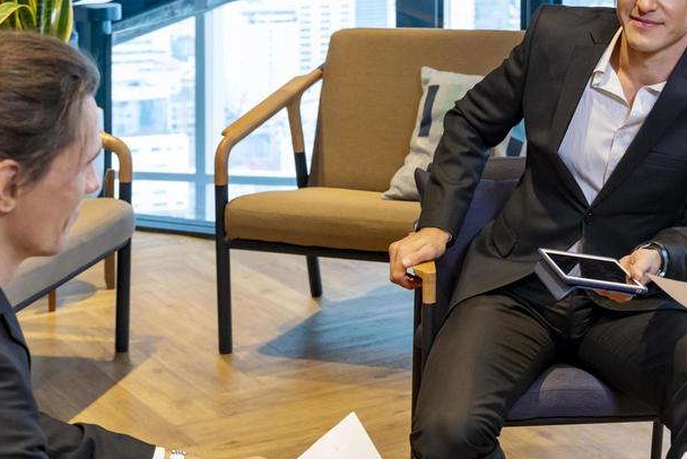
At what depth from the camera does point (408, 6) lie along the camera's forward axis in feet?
21.4

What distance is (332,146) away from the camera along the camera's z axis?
5512mm

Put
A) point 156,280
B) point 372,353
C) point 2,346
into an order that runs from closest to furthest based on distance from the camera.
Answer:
point 2,346
point 372,353
point 156,280

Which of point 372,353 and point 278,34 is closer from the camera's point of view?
point 372,353

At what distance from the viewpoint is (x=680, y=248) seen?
11.2 ft

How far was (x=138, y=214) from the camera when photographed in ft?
24.7

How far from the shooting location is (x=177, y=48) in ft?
23.8

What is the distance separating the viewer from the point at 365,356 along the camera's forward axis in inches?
210

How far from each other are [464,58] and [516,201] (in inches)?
73.7

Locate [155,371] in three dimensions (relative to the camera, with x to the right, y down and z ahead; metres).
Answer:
(-0.59, 0.45, 5.16)

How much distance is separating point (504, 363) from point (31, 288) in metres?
1.72

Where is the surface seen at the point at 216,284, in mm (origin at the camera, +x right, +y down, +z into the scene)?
(-457, 200, 5916)

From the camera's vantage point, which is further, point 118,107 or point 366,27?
point 118,107

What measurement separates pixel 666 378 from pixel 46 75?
175 cm

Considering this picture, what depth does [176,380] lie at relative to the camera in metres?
5.06

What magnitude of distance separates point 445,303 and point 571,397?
0.44 metres

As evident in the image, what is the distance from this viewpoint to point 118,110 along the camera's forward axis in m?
7.30

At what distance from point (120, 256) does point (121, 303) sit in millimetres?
154

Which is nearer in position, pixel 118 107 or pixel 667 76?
pixel 667 76

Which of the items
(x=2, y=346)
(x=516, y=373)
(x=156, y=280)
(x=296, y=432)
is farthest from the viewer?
(x=156, y=280)

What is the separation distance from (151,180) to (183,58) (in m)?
0.58

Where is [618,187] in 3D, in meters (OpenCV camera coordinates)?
(0.60, -0.09, 3.50)

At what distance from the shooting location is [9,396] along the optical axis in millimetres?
1730
